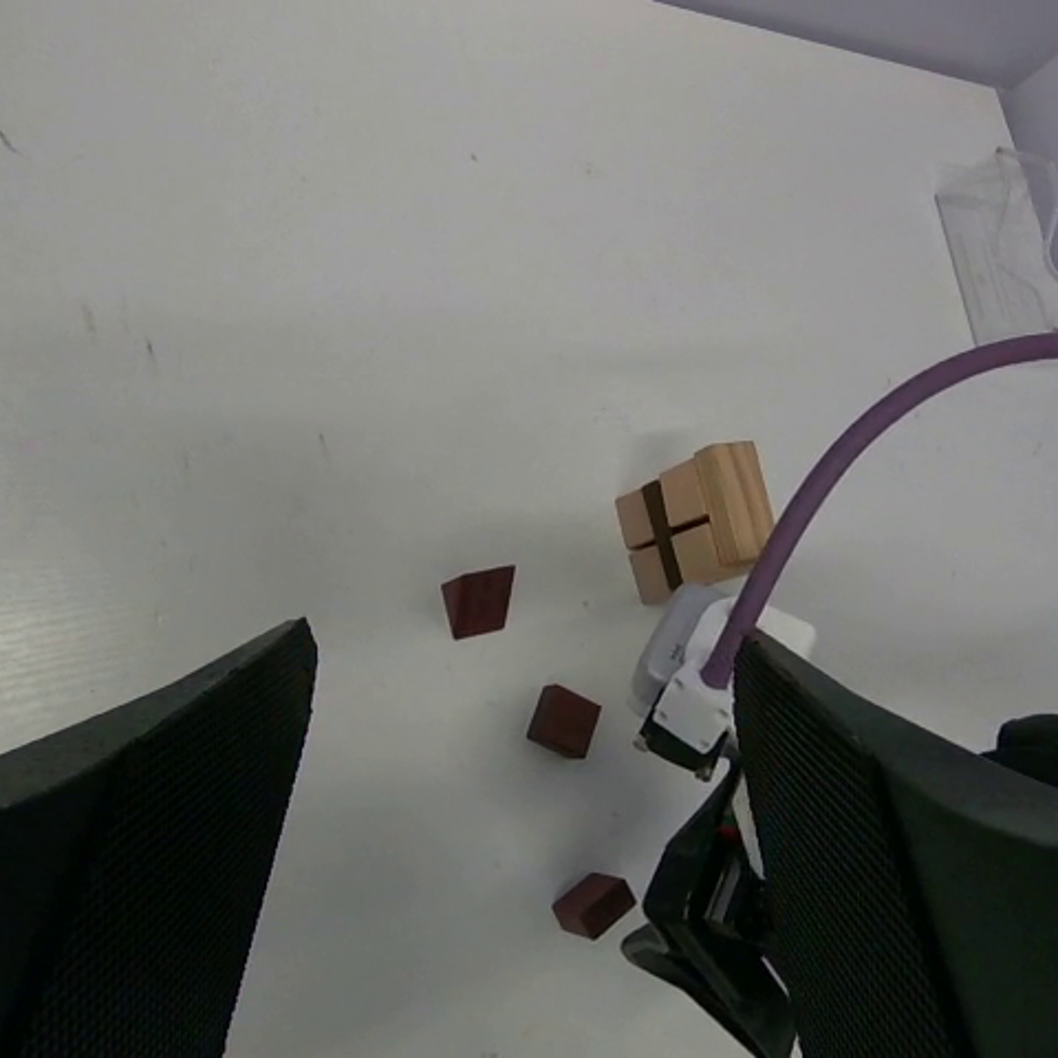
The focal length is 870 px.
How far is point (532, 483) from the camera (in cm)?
47.5
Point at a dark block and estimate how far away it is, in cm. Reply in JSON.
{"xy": [479, 596], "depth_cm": 42.4}
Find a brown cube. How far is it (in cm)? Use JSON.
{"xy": [695, 527], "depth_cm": 44.1}
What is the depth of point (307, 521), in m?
0.409
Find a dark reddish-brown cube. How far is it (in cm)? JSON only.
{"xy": [563, 726], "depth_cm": 43.5}
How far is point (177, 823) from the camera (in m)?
0.097
